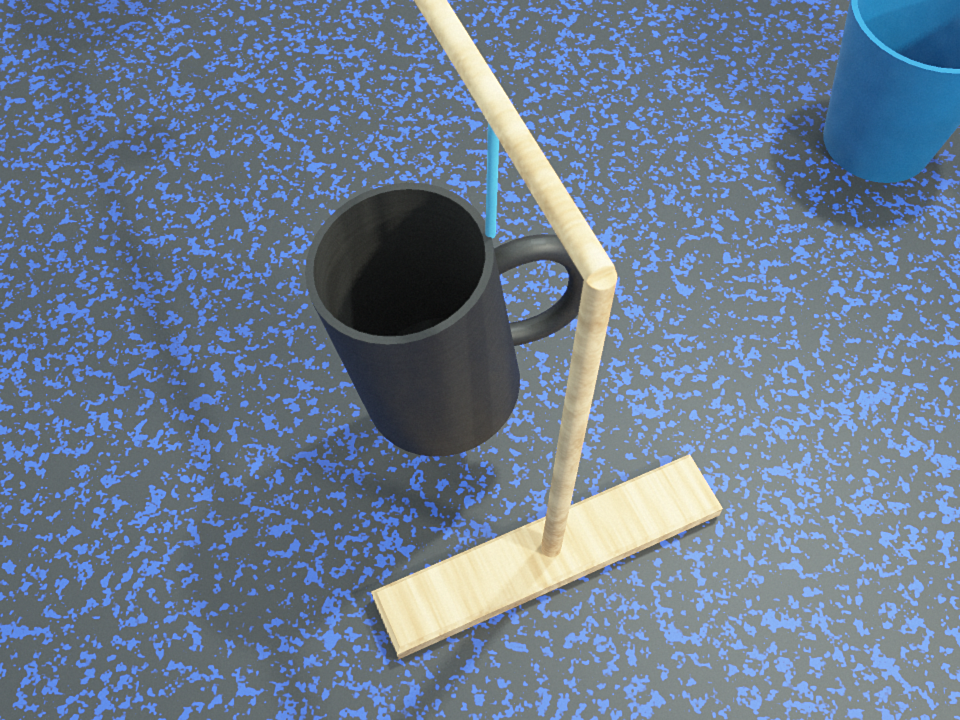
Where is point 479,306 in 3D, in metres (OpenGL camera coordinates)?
(0.000, 0.019, -0.386)

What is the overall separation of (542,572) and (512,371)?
9.5 centimetres

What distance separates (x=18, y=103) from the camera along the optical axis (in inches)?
25.01

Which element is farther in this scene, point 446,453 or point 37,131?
point 37,131

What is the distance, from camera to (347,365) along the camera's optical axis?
1.371ft

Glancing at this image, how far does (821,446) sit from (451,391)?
0.690 ft

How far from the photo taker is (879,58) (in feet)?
1.757

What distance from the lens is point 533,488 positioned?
518 millimetres

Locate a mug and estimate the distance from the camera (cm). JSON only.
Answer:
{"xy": [414, 286], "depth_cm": 46.8}

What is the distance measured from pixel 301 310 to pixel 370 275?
0.129m

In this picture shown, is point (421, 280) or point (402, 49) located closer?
point (421, 280)

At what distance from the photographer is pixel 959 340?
0.561 m

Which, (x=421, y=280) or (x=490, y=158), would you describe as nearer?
(x=490, y=158)

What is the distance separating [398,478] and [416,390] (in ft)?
0.390

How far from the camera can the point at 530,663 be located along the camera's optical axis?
18.76 inches

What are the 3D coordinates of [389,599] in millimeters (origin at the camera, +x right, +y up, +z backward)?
(-39, -104, -478)

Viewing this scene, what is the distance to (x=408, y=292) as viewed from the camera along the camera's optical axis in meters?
0.470

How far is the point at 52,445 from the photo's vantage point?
20.72 inches
